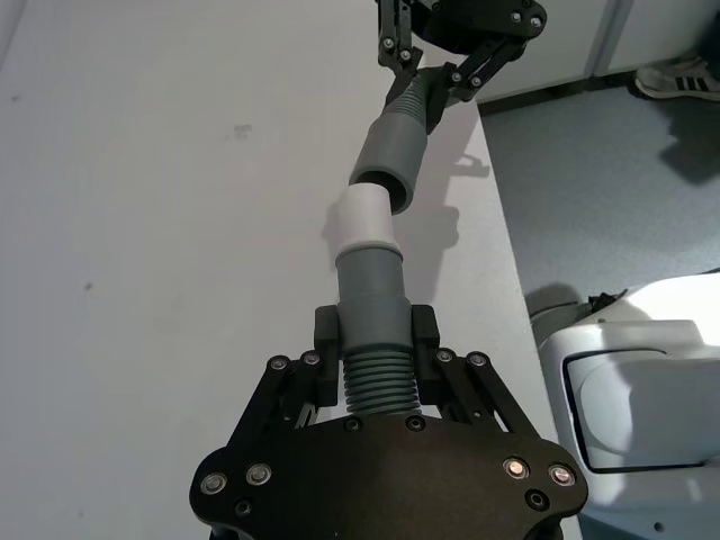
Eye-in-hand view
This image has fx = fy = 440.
[request] If I drew a straight line from the surface at (659,324) to the surface at (66,376), how long would it be, in inches? Leave out the unit.
[reply] 28.3
[request] Estimate the distance from the camera to the surface at (404,485). (Unit: inches) Leave out the unit.
[reply] 4.3
[request] is the surface at (637,97) behind the surface at (80,320) depth-wise
[reply] Yep.
[request] distance from camera to the surface at (66,376), in inches? Leave out the unit.
[reply] 12.1
[request] how far away is the surface at (669,449) from the camera in this shot
(Unit: inches) Leave out the unit.
[reply] 21.0
[request] depth from camera for the surface at (659,324)
(Unit: inches) Leave out the unit.
[reply] 25.0
[request] Quick one: depth of the surface at (404,514), in inches? Leave out the unit.
[reply] 4.0
